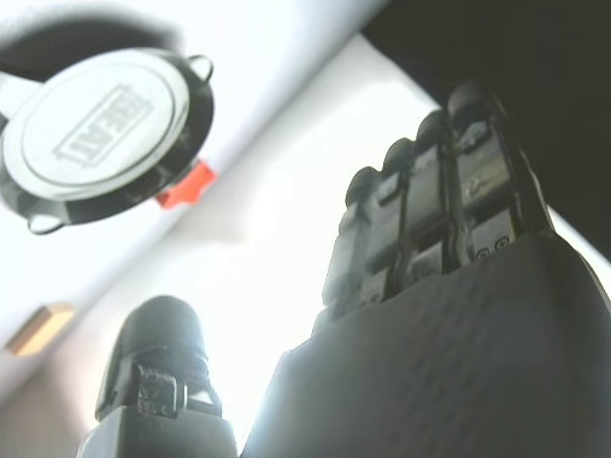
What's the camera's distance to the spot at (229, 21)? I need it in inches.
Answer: 12.7 in
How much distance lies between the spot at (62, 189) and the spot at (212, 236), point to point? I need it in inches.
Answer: 8.0 in
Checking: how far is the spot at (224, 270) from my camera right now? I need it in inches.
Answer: 19.6 in
